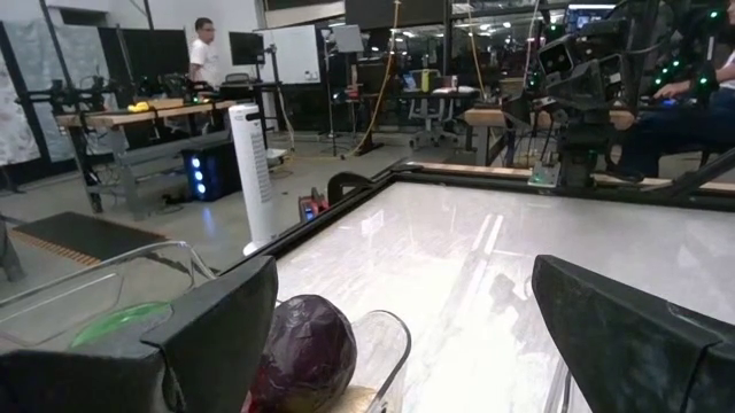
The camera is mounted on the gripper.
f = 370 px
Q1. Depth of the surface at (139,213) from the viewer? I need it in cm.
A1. 315.0

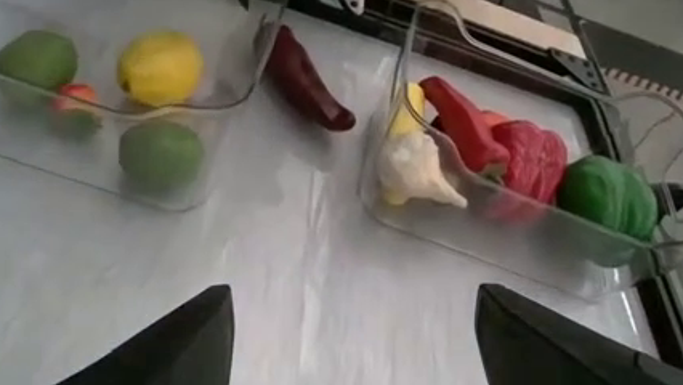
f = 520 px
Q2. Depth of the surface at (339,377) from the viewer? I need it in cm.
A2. 32.3

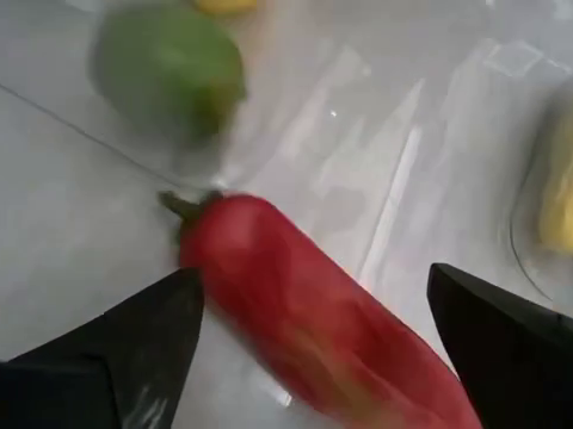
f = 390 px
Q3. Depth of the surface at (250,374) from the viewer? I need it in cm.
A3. 13.9

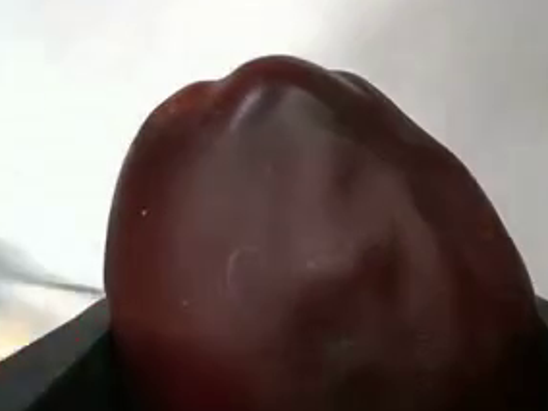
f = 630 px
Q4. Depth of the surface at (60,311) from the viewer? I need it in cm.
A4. 26.5

